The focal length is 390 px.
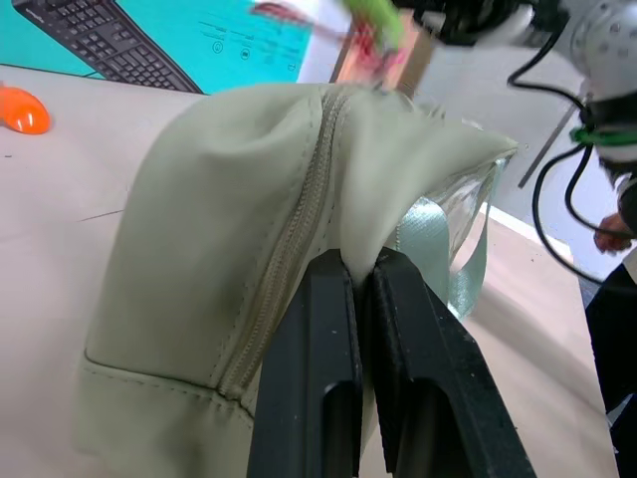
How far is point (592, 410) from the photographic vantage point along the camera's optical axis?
0.305 metres

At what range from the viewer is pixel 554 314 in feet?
1.430

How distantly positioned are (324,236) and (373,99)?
4.5 cm

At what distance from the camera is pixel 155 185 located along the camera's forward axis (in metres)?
0.104

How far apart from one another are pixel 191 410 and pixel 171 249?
46mm

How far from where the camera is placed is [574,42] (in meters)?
0.274

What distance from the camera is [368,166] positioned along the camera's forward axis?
0.096 metres

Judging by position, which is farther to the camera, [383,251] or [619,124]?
[619,124]

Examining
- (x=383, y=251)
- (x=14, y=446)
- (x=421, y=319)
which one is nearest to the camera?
(x=421, y=319)

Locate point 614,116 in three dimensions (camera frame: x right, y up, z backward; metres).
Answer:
(0.224, 0.094, -0.290)

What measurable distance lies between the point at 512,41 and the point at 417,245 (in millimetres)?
209

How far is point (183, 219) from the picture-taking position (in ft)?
0.334

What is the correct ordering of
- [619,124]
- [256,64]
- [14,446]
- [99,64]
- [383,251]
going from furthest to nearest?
[256,64]
[99,64]
[619,124]
[14,446]
[383,251]

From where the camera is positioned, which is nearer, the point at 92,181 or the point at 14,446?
the point at 14,446

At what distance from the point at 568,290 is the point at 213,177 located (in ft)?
1.833

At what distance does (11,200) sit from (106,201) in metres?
0.060

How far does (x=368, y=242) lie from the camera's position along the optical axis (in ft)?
0.278

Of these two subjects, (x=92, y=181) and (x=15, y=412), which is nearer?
(x=15, y=412)

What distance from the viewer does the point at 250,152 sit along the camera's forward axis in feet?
0.323

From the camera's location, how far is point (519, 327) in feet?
1.239

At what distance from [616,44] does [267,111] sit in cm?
28.4

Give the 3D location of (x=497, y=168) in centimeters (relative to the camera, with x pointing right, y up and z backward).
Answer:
(5.9, 2.4, -12.7)

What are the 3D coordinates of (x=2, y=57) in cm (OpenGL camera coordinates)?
(-35.6, 20.8, -43.6)
